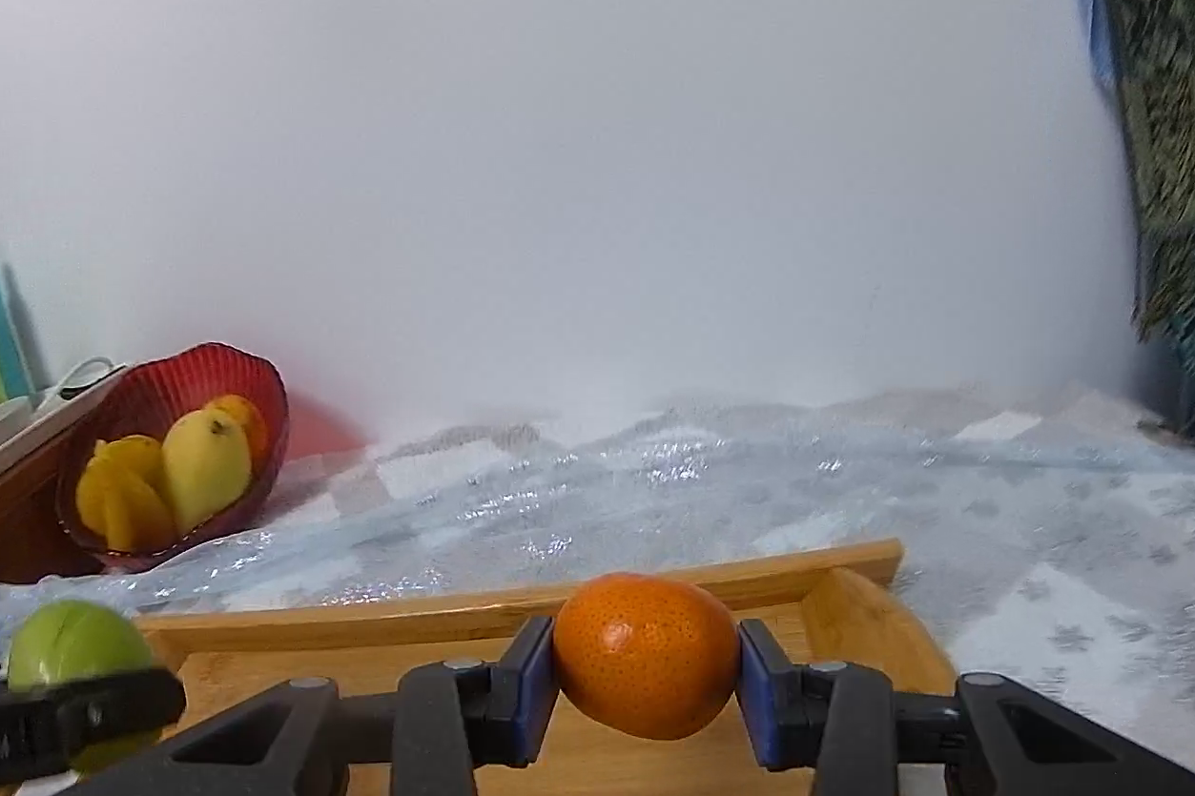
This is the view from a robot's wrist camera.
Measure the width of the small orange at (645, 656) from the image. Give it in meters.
0.034 meters
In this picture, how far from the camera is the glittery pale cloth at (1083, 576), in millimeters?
276 millimeters
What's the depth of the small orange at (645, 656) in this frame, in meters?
0.119 meters
